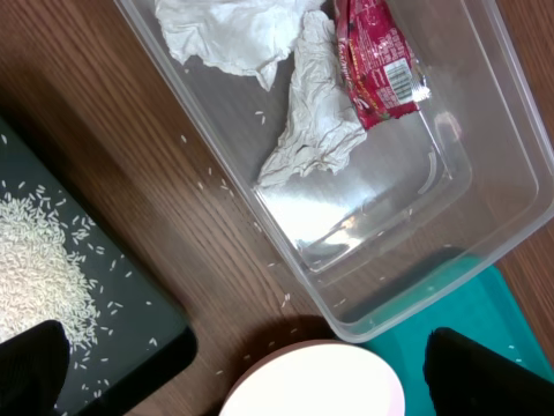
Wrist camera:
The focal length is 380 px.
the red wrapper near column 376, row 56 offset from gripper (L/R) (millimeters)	right by 98
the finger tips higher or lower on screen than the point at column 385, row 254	lower
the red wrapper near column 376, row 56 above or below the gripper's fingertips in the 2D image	above
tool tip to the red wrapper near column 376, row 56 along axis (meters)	0.234
